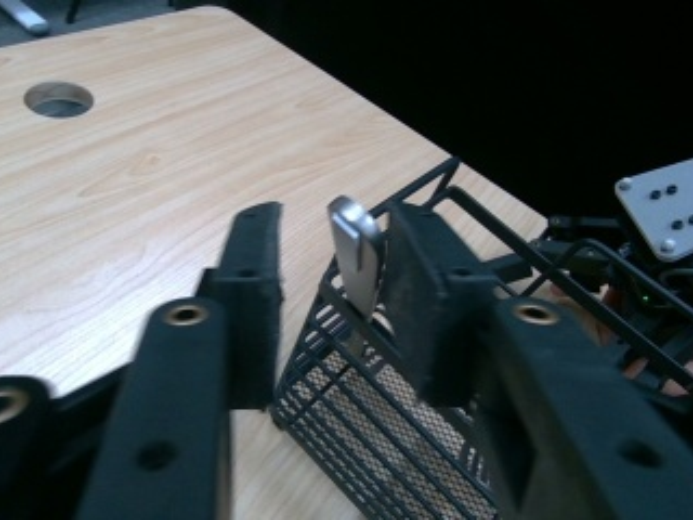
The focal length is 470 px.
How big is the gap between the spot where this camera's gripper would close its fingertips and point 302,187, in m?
0.267

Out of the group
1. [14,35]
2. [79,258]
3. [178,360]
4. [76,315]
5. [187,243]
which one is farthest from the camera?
[14,35]

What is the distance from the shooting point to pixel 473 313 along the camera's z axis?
8.4 centimetres

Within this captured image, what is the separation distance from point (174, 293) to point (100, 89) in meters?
0.215

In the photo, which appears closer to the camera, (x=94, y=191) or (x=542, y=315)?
(x=542, y=315)

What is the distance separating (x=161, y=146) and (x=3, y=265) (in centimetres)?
14.5

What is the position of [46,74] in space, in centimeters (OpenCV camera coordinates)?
(-24.7, -15.3, 36.4)

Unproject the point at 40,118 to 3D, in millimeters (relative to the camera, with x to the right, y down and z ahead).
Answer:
(-229, -106, 331)

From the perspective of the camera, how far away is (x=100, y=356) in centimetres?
23.5

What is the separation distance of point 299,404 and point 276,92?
0.316 metres

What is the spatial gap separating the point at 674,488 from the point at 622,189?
24.3 cm

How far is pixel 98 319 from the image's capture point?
24.7 cm

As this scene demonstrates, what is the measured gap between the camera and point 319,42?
1.292m

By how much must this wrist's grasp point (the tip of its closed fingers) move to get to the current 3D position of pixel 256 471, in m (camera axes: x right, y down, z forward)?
(-0.039, 0.107, 0.117)

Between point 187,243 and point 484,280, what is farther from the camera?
point 187,243

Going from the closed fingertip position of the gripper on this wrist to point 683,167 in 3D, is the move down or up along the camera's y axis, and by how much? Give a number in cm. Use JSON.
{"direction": "up", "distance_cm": 4.1}

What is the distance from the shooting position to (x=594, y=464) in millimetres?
52

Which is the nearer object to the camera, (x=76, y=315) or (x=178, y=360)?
(x=178, y=360)

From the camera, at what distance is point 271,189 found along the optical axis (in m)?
0.355

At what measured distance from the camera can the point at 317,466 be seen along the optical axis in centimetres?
23.6

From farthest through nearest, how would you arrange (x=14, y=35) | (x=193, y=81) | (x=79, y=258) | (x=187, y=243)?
(x=14, y=35) > (x=193, y=81) > (x=187, y=243) > (x=79, y=258)

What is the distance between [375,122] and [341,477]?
334 millimetres

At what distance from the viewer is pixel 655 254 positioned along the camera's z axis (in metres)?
0.250

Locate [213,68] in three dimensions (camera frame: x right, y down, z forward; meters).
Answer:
(-0.129, -0.184, 0.441)

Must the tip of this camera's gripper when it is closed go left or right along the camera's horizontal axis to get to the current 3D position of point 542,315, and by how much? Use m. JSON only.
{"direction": "right", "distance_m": 0.036}

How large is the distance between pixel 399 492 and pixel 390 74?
3.621 feet

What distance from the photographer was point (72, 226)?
0.917 feet
